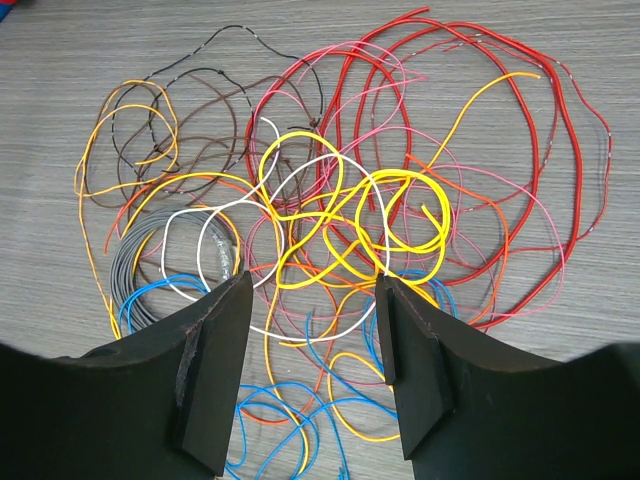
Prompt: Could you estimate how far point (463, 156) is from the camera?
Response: 30.2 centimetres

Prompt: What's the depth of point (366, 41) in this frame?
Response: 32.8 centimetres

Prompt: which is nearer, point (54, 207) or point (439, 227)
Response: point (439, 227)

